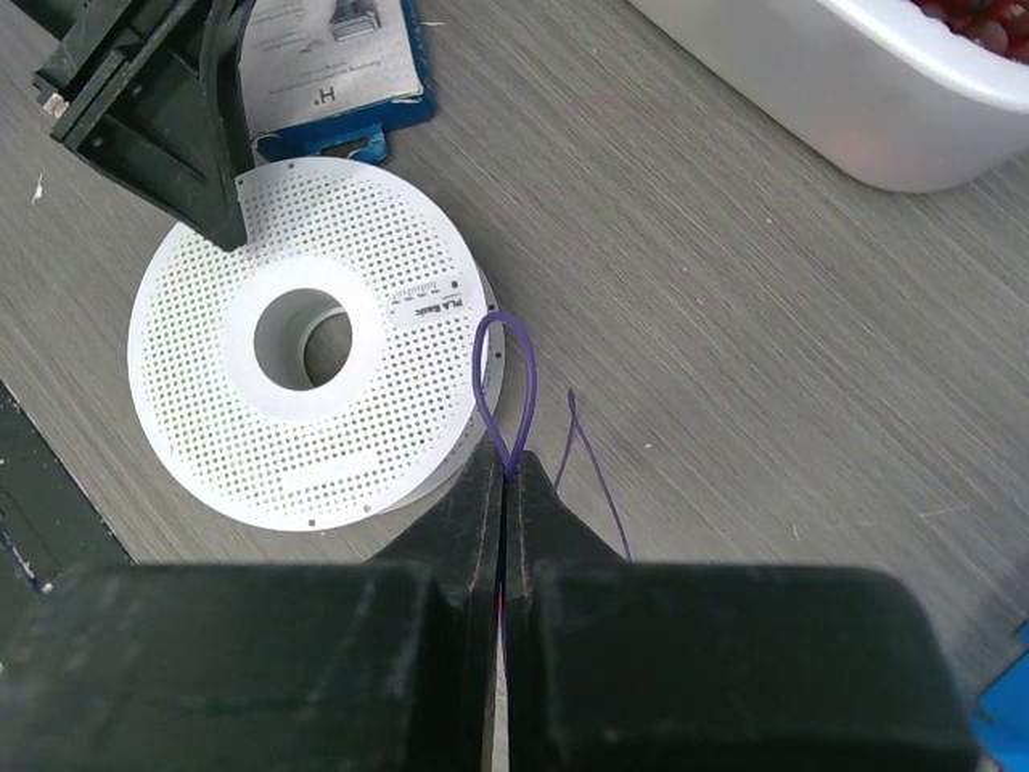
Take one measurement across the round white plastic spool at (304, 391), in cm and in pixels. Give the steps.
Actual size ≈ 19.6 cm
Edge pixels: (291, 529), (327, 159)
Apparent size = √((327 - 291)² + (529 - 159)²) = 372 px
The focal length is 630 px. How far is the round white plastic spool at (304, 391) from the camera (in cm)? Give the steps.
Distance from the camera = focal length × actual size / apparent size = 630 × 19.6 / 372 = 33.2 cm
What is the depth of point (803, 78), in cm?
31.2
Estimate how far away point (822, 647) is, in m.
0.03
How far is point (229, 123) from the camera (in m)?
0.33
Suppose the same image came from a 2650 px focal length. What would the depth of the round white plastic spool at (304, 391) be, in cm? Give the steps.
Distance from the camera = focal length × actual size / apparent size = 2650 × 19.6 / 372 = 139.6 cm
